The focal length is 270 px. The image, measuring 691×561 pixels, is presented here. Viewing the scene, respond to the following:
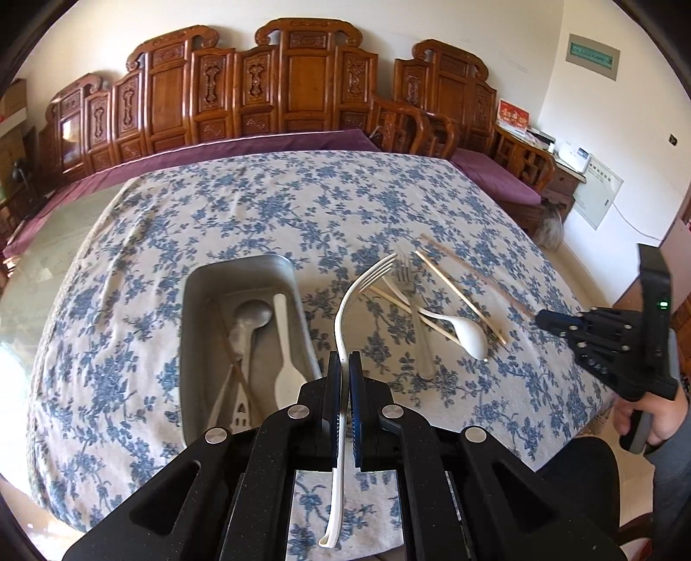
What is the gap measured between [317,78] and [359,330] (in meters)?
1.275

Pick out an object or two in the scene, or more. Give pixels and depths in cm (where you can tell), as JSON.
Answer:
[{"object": "white fork", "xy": [340, 328]}, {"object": "tin", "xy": [194, 302], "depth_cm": 26.2}]

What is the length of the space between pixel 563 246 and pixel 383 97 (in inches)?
60.60

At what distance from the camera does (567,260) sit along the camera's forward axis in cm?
135.8

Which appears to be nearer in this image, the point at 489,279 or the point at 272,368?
the point at 272,368

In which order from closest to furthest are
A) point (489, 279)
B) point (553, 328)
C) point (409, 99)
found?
point (553, 328) → point (489, 279) → point (409, 99)

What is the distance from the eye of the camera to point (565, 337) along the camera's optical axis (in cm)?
18.8

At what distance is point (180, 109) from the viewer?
2.856 ft

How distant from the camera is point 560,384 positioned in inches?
10.61

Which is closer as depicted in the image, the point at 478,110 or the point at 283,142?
the point at 283,142

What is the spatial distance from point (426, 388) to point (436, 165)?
68.0 centimetres

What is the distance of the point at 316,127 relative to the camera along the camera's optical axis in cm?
112.5

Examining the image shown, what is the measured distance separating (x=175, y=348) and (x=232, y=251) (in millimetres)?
168

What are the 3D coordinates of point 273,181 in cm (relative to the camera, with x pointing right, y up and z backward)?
(-15.1, 23.7, -51.2)

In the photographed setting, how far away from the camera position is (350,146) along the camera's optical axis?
1001 millimetres

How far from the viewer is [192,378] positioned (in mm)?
211

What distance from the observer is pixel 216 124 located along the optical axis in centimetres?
98.4

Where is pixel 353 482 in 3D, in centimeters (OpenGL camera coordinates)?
(0.7, -16.8, -19.4)
